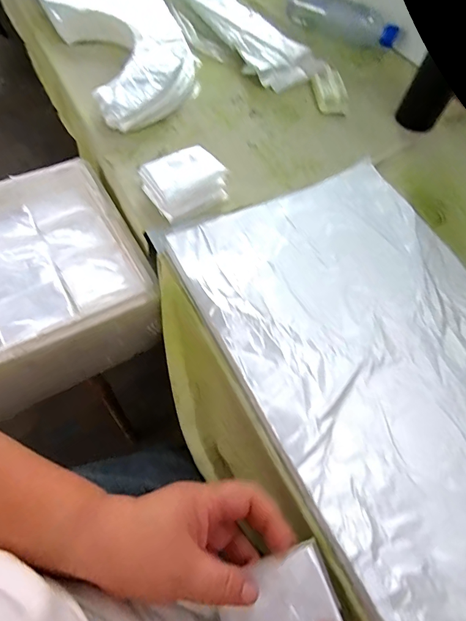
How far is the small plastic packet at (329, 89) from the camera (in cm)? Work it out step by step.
Edge pixels: (324, 63), (340, 115)
Actual span ≈ 8.6 cm
Apparent span = √((340 − 324)² + (115 − 63)²) = 54 px
Focal length ≈ 380 px
Distance from the camera = focal length × actual span ÷ apparent span = 380 × 8.6 ÷ 54 = 60.5 cm
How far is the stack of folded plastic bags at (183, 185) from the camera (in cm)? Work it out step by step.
Edge pixels: (148, 198), (226, 167)
Actual span ≈ 10.1 cm
Apparent span = √((226 − 148)² + (198 − 167)²) = 84 px
Distance from the camera = focal length × actual span ÷ apparent span = 380 × 10.1 ÷ 84 = 45.7 cm
